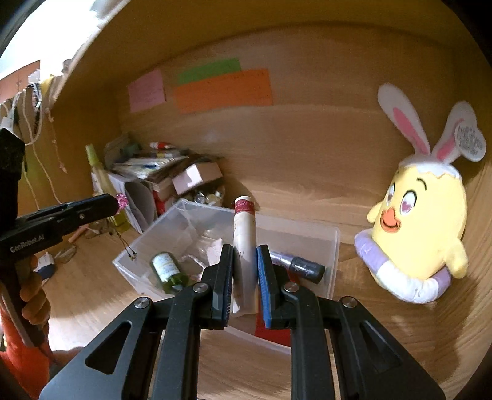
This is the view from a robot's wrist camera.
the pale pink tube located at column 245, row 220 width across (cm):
1.3
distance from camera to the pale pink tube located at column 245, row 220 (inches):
5.1
